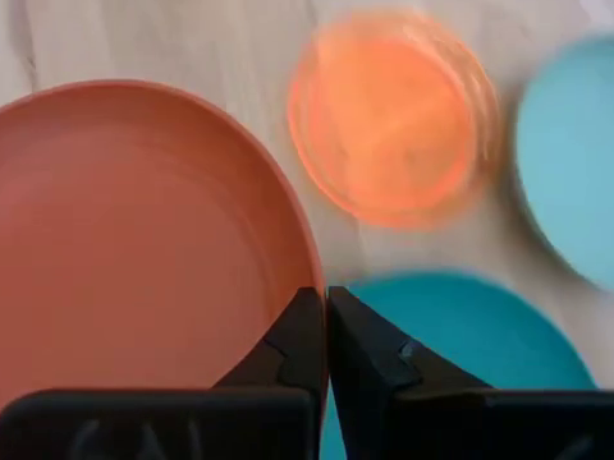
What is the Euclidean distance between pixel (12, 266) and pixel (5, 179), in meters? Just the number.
0.03
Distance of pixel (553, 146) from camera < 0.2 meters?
Nope.
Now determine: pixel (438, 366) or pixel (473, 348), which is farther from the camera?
pixel (473, 348)
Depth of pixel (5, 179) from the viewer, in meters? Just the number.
0.14
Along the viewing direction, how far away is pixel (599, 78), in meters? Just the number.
0.34
